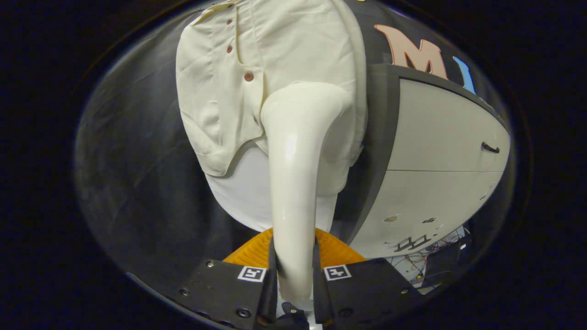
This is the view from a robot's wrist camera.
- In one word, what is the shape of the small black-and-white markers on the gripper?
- Square
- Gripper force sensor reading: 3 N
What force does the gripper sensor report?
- It reports 3 N.
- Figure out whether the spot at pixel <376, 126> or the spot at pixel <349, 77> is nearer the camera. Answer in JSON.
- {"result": "spot at pixel <349, 77>"}
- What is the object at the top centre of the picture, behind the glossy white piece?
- It is a cream-coloured garment with buttons.
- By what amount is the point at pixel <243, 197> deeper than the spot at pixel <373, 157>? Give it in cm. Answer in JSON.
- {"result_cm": 13.4}
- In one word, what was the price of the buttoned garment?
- Unknown
